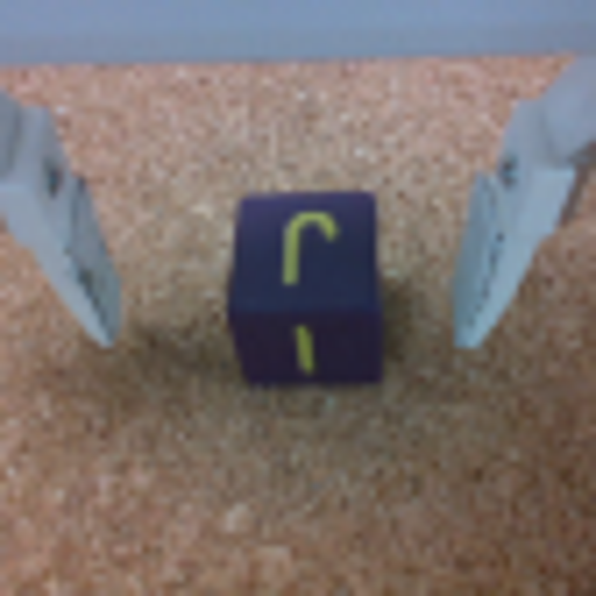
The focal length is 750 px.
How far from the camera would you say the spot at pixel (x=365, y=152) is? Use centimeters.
23.6 cm
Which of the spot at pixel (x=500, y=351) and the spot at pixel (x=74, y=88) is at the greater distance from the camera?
the spot at pixel (x=74, y=88)
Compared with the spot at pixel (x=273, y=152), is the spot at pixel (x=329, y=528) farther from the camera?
no
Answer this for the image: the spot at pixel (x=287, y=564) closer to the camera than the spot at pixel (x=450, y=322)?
yes
